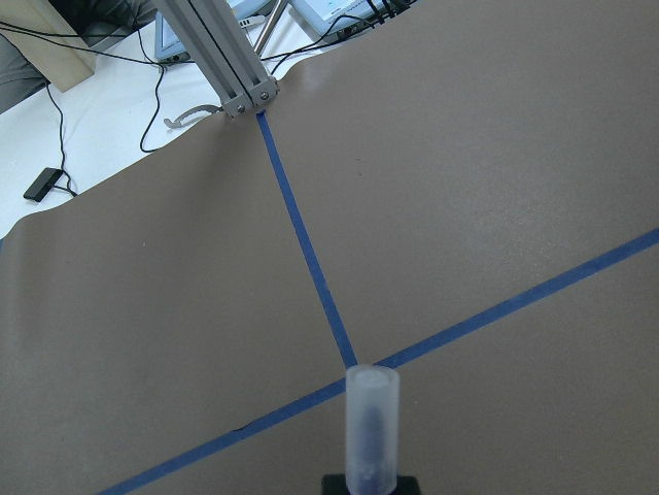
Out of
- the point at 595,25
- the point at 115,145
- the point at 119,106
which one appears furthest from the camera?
the point at 119,106

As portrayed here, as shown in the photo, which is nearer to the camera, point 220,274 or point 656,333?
point 656,333

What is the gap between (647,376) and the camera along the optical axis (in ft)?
0.916

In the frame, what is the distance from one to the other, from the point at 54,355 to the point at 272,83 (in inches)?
14.92

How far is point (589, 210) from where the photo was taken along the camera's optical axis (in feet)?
1.145

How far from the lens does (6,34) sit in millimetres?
965

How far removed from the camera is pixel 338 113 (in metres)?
0.516

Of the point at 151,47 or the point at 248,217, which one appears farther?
the point at 151,47

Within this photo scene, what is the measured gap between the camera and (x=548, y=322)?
1.042 feet

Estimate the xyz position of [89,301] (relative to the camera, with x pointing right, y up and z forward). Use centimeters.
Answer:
(-25.5, -5.9, 50.3)

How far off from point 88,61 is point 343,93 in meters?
0.817

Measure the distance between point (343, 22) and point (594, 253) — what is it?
1.832 ft

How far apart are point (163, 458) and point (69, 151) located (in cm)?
75.9

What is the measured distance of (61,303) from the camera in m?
0.517

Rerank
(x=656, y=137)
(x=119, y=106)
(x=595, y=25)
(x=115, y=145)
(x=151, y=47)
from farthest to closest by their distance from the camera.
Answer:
(x=151, y=47) > (x=119, y=106) > (x=115, y=145) > (x=595, y=25) > (x=656, y=137)

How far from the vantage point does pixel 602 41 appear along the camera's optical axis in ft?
1.419

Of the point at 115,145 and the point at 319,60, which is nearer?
the point at 319,60

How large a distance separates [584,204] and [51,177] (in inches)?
34.75

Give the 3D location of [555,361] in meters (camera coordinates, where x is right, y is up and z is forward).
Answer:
(0.144, -0.074, 0.303)

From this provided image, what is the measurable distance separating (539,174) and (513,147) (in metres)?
0.037

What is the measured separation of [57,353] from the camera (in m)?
0.478

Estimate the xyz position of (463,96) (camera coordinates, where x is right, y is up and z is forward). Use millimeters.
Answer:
(130, 145, 461)

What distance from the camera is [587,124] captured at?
39.1cm
